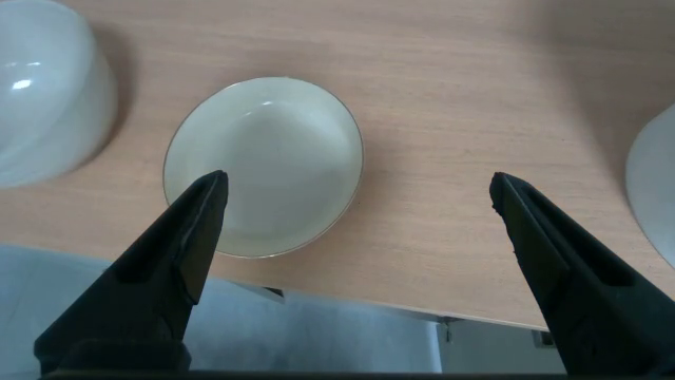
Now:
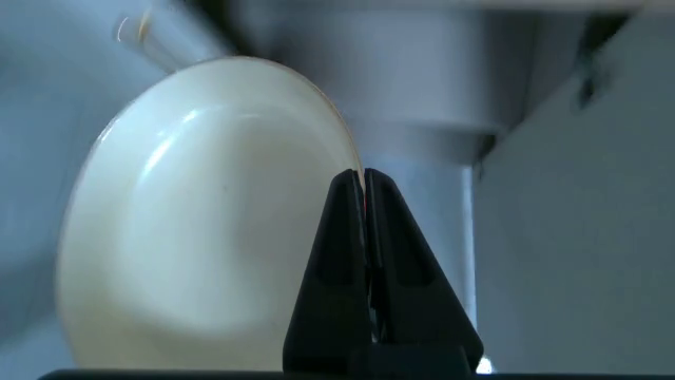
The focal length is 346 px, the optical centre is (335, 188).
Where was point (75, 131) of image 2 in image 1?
[16, 309]
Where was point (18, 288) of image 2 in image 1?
out of view
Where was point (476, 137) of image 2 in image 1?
hidden
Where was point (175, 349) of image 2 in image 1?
out of view
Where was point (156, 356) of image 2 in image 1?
out of view
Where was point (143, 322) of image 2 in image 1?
out of view
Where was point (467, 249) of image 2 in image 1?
out of view
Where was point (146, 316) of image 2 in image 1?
out of view
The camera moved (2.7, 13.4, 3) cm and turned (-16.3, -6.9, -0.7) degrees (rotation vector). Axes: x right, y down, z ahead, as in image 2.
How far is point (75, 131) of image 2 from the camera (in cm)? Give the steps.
Same point in image 1: (16, 309)
Lens distortion: small
With the camera's turn undone = (16, 309) rotated by (16.3, 6.9, 0.7) degrees = (98, 197)
Disparity in y = 197 - 131 = 66 px
Pixels from centre = 197 - 188 = 9 px
Depth = (focal length * move down - pixels from centre * move ahead) / disparity = (346 * 13.4 - 9 * 3) / 66 = (4636.4 - 27) / 66 = 4609.4 / 66 = 69.8 cm
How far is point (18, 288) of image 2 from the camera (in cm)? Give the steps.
Same point in image 1: out of view, so can't triangulate
Depth ≈ 64.7 cm
